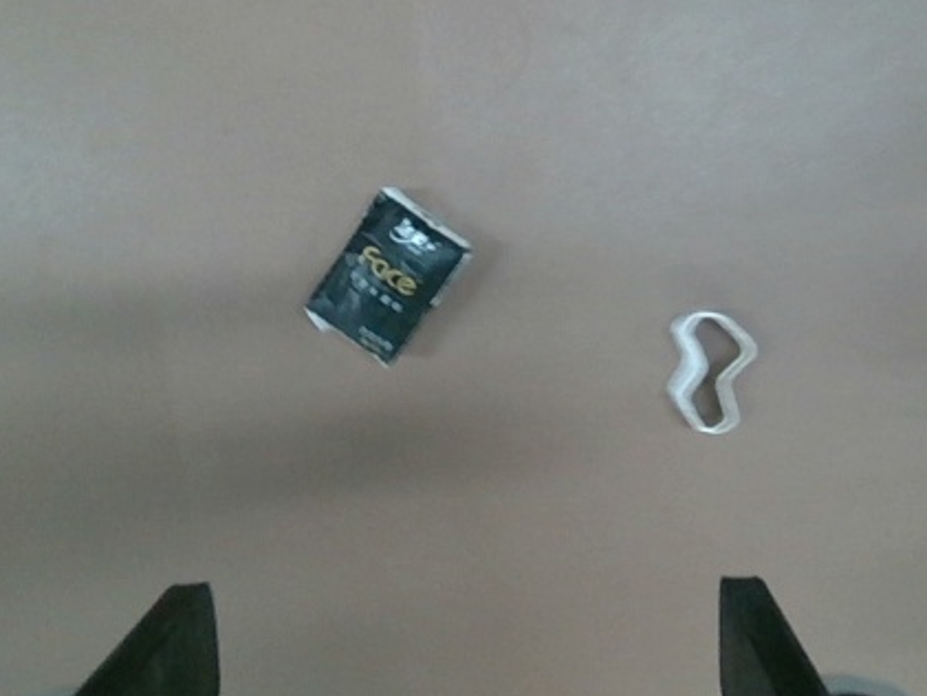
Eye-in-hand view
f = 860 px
For the black printed packet, the width is 2.1 in.
The length of the black printed packet is about 3.0 in.
The picture puts the black printed packet at a depth of 17.2 in.
